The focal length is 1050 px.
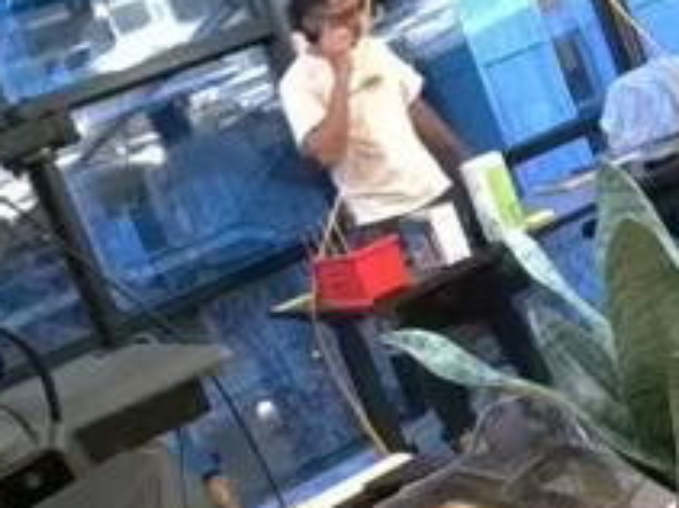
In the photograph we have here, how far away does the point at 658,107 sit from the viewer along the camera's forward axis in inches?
135.58

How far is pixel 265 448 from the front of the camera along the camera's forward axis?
3.789 meters

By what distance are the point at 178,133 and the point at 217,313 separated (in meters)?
0.658

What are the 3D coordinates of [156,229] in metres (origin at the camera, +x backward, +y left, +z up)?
(-3.715, 0.649, 0.081)

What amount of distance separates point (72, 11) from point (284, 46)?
2.506ft

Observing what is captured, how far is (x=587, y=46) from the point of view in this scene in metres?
4.375

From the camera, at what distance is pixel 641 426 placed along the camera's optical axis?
42.5 centimetres

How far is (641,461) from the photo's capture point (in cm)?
43.5

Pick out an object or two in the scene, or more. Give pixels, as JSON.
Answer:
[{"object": "person", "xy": [371, 117]}]

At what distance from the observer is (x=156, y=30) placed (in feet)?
12.251

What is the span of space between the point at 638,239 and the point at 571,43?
13.616 feet

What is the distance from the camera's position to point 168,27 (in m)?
3.746

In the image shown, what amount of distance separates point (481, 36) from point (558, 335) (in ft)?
12.797

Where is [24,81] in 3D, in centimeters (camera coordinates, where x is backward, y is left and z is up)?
(-358.9, 107.4, 58.3)

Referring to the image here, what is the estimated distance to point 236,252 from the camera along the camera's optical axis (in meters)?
3.794
